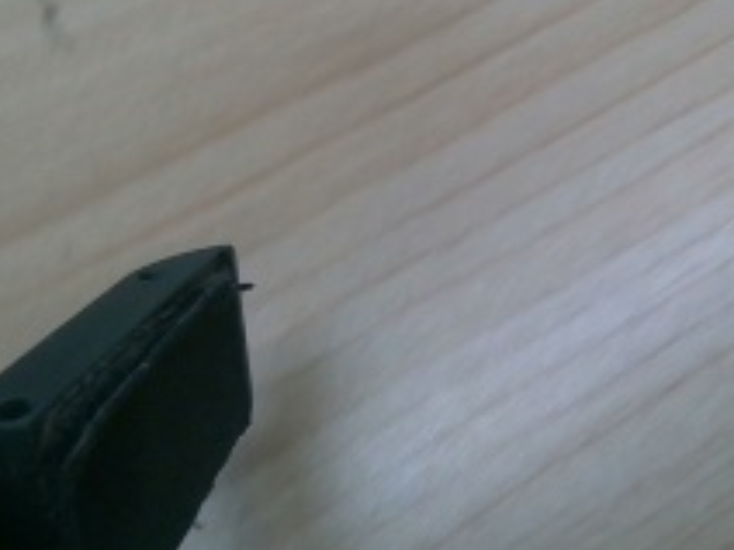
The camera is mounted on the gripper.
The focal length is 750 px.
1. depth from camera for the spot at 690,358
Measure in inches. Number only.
4.1
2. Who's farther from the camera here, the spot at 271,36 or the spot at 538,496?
spot at 271,36
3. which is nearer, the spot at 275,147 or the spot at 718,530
spot at 718,530
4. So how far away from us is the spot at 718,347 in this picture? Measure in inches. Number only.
4.1
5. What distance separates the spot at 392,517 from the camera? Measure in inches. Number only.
4.1
